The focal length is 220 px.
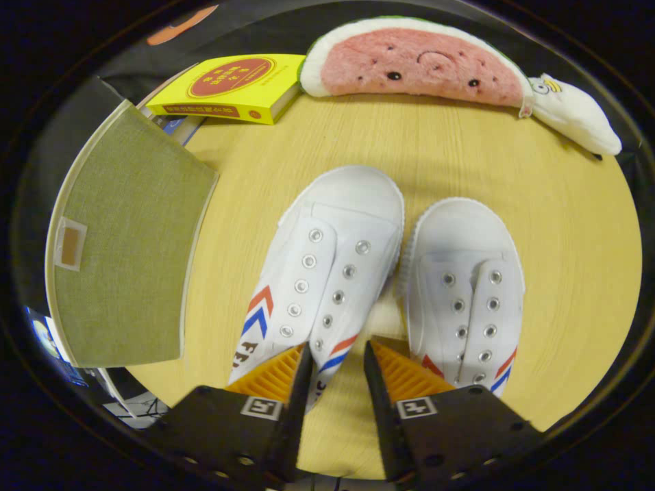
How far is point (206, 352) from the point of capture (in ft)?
0.582

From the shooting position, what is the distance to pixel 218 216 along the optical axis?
0.703ft

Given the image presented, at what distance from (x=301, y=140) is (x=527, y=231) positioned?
254 mm

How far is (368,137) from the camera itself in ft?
0.650

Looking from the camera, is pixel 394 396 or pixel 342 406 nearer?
pixel 394 396

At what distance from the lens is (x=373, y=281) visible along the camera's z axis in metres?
0.127

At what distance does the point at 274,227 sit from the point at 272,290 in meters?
0.071

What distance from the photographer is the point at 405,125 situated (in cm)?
19.3

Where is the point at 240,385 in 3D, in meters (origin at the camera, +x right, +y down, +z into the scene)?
(-0.045, 0.078, 0.081)

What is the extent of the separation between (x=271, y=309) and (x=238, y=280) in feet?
0.210

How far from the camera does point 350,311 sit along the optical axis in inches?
4.90

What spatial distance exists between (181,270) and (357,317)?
0.636 ft

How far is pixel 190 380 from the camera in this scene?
173 mm

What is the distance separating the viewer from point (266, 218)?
0.648ft

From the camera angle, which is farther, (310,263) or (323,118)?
(323,118)

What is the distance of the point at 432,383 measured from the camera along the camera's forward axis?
7.6cm

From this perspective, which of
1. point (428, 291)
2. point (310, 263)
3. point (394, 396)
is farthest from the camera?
point (310, 263)

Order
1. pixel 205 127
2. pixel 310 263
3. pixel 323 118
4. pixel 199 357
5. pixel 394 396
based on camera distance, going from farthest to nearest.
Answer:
pixel 205 127
pixel 323 118
pixel 199 357
pixel 310 263
pixel 394 396

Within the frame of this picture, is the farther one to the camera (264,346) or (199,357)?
(199,357)

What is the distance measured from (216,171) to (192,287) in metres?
0.156

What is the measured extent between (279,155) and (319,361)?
0.223 metres

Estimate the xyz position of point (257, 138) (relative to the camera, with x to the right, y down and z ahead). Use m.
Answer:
(-0.090, -0.153, 0.236)

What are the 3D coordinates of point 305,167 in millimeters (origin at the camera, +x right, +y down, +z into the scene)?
(-23, -88, 204)
